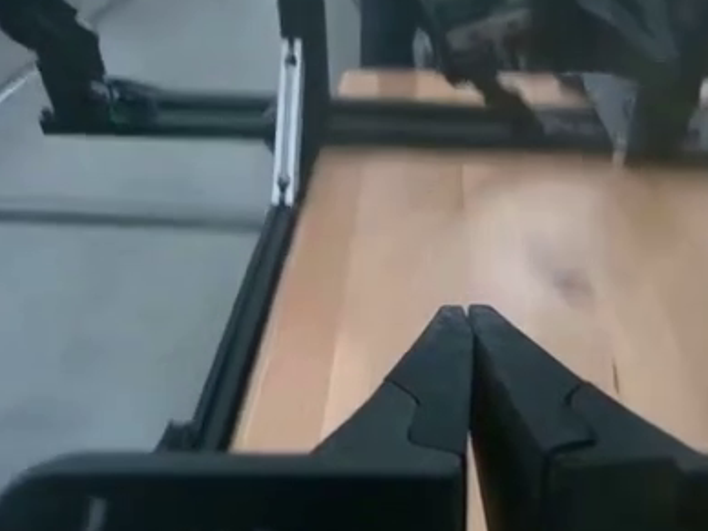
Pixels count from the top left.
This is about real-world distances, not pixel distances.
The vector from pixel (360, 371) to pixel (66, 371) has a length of 1259 mm.
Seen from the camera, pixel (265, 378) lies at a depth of 388 mm.
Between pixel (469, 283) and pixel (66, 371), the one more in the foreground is pixel (469, 283).
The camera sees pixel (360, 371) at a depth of 388 mm.
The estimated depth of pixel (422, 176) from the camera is 557 mm.
